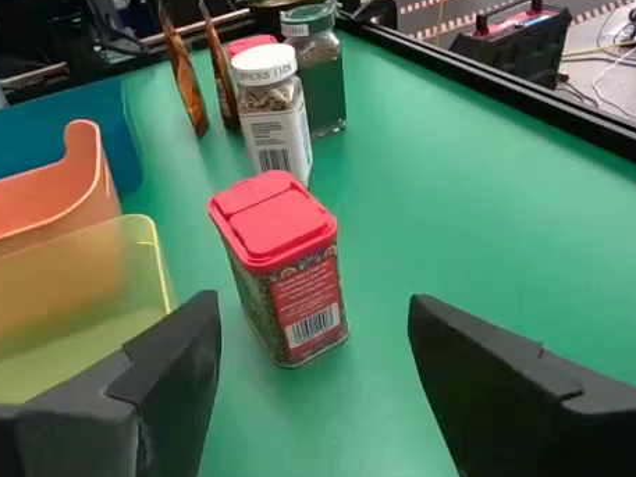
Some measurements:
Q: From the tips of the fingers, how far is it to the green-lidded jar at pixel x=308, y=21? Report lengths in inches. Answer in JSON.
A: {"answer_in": 12.5}
